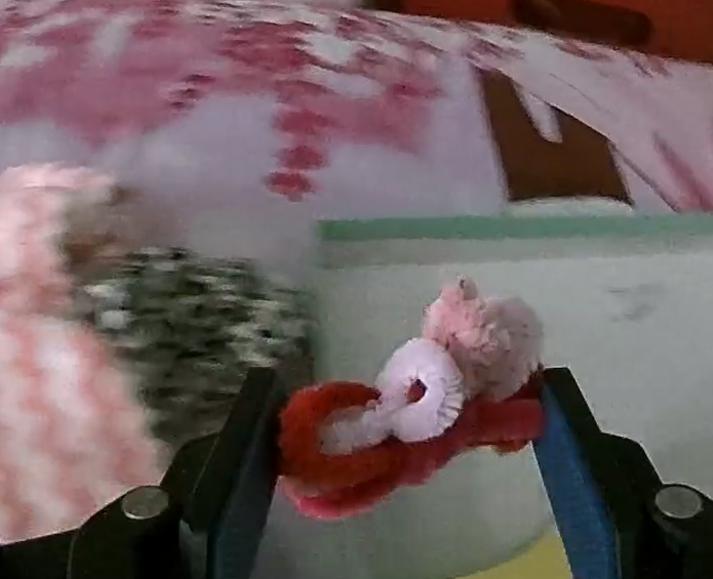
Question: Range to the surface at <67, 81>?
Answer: 29.6 cm

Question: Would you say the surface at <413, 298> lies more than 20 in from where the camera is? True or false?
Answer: False

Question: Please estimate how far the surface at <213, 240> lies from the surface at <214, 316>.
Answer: 6.2 cm

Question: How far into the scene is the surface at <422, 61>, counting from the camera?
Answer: 36.1 cm

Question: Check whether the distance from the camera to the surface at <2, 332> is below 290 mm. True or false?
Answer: True

